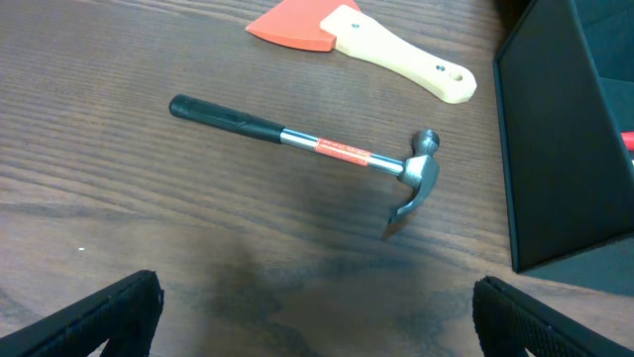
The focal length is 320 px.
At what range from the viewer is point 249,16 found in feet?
0.919

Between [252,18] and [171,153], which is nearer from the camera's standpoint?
[171,153]

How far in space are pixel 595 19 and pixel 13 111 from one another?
0.415 meters

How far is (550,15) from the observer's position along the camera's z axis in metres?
0.195

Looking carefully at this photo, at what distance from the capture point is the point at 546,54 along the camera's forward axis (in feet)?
0.628

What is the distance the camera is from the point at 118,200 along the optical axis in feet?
0.636

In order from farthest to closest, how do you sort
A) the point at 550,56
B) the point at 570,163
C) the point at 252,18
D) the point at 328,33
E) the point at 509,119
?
the point at 252,18 > the point at 328,33 > the point at 509,119 > the point at 550,56 > the point at 570,163

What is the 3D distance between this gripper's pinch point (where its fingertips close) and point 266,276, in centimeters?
8.8

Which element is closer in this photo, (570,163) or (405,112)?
(570,163)

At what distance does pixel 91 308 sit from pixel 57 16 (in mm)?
314

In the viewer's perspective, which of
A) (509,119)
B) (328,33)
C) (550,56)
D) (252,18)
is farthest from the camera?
(252,18)

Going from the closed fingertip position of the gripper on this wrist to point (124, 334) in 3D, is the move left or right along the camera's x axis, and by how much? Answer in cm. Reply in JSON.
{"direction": "left", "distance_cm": 5.0}

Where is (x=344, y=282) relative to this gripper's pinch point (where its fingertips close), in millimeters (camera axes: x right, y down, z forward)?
(14, 23, 81)

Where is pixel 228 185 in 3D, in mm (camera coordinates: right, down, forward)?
(-57, 4, 201)

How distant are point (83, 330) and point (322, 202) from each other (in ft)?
0.468

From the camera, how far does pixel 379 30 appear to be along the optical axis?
0.836 feet

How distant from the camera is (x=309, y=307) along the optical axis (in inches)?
6.66

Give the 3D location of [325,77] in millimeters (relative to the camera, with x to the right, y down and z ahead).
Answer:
(4, -78, 249)

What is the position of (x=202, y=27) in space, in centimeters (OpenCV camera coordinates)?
(-10.0, -12.9, 27.1)

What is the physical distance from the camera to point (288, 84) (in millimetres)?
244

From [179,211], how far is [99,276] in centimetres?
5.2

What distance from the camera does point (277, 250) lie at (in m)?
0.183

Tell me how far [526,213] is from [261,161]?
6.44 inches

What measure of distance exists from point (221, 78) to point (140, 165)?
87mm

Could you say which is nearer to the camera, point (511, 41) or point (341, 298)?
point (341, 298)

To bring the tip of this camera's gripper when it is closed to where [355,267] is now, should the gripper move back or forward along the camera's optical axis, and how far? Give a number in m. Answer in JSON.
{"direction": "forward", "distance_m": 0.085}

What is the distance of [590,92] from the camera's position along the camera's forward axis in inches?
5.89
